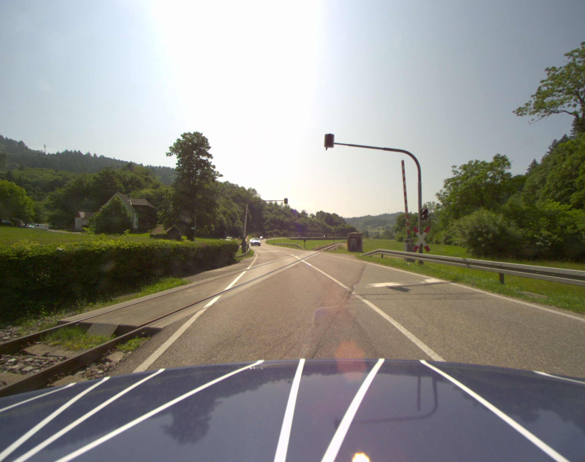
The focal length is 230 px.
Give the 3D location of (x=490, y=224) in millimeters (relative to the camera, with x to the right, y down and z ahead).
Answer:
(18468, -543, 21063)

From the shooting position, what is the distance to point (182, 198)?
186ft

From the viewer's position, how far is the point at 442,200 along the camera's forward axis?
31.0 meters

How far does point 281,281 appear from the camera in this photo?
8.96 metres

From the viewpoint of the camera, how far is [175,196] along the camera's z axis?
5352cm

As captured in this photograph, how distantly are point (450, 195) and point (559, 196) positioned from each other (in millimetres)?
64849

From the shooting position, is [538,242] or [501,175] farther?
[501,175]

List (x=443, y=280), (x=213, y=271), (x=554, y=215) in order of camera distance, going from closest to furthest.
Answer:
1. (x=443, y=280)
2. (x=213, y=271)
3. (x=554, y=215)

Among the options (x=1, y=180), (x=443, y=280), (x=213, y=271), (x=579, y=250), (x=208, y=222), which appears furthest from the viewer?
(x=1, y=180)

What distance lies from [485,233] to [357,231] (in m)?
12.9

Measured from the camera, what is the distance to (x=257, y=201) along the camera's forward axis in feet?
87.5

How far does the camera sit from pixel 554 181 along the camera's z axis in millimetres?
64537

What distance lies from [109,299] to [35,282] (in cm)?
182

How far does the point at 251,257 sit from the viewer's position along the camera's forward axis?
20.3m

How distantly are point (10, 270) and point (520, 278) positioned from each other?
1174 centimetres

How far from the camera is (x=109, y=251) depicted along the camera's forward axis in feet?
23.6

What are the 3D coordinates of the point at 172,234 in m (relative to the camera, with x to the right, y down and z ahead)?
(-33.45, 1.16, 66.96)

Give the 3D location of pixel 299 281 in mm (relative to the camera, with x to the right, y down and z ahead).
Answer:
(277, 1910, 8719)

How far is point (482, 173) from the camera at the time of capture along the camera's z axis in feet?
83.7

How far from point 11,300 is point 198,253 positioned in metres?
6.36

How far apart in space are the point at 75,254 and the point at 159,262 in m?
2.96

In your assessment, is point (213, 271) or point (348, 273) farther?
point (213, 271)

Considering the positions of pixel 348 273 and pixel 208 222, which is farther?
pixel 208 222
